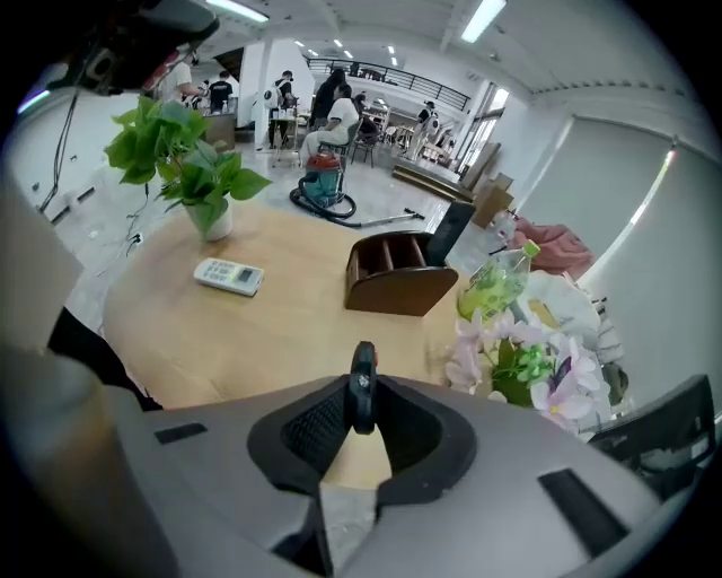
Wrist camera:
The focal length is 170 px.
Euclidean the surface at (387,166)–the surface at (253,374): 4.09 m.
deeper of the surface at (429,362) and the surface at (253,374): The surface at (429,362).
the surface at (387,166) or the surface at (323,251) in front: The surface at (323,251).
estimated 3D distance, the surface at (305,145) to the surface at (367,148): 1.55 m.
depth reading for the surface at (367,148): 2.75 m.
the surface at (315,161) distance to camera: 1.12 m.
